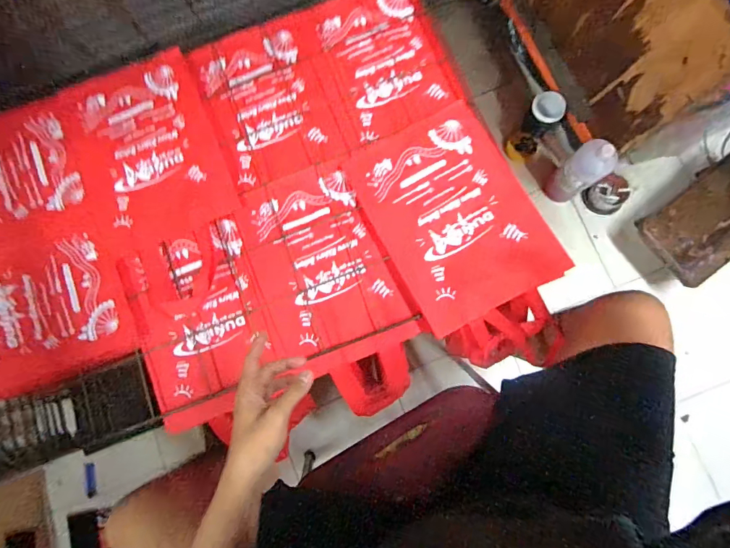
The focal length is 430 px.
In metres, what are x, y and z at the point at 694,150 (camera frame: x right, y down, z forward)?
(0.879, -0.330, 1.152)

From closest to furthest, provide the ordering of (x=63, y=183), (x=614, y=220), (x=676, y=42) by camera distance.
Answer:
(x=676, y=42)
(x=63, y=183)
(x=614, y=220)

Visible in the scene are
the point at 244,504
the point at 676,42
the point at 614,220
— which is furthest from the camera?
the point at 614,220

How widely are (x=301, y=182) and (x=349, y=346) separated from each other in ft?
1.037

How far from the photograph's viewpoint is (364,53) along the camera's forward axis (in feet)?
2.745

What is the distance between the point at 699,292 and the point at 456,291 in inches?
29.56

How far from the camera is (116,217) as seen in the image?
0.788m

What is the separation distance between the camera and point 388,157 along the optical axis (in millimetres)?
772

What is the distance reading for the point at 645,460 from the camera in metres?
0.545

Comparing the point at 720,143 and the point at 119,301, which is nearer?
the point at 119,301

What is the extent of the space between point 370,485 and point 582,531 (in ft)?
0.885

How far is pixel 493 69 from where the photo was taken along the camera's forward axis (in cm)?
123.1

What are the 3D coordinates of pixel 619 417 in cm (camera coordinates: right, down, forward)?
(33.3, 18.8, 56.8)

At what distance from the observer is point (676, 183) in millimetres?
1185

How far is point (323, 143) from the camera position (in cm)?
81.3

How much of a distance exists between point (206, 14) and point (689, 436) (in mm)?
1415

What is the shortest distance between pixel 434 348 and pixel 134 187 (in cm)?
74.9

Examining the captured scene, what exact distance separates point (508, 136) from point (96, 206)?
0.993 meters

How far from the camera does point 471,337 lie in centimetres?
74.8

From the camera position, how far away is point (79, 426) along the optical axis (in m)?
0.986

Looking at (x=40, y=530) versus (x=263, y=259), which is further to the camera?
(x=40, y=530)

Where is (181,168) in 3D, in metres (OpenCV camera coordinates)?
(-0.347, -0.201, 0.801)
